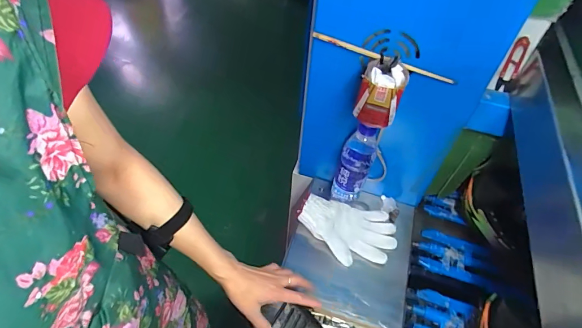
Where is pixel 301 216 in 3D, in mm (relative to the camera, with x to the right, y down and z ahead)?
(21, 107, 706)

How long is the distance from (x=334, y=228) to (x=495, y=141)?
13.45 inches

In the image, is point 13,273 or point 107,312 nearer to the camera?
point 13,273

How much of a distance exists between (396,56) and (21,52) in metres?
0.474

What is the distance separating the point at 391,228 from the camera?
72.2 cm

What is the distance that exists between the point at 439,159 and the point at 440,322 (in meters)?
0.302

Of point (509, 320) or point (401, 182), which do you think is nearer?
point (509, 320)

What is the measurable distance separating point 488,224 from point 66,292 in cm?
73.7

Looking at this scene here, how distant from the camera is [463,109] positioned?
0.572 m

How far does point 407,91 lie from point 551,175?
27.7 centimetres

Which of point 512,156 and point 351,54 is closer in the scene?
point 351,54

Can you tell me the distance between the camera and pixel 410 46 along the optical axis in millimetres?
528

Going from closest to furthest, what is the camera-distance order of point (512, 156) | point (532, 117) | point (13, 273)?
1. point (13, 273)
2. point (532, 117)
3. point (512, 156)

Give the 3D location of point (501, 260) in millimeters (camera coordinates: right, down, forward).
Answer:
(418, 191, 692)

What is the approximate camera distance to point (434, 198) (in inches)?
32.17

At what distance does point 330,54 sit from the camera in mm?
586

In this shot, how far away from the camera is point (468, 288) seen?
2.745ft

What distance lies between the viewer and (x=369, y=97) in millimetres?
522

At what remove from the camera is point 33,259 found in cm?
20.7

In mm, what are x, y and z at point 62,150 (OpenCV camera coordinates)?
(-143, -9, 219)

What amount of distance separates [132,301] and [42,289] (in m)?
0.186

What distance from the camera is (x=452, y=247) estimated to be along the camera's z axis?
0.740 m

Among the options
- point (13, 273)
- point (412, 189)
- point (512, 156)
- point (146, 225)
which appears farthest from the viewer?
point (412, 189)
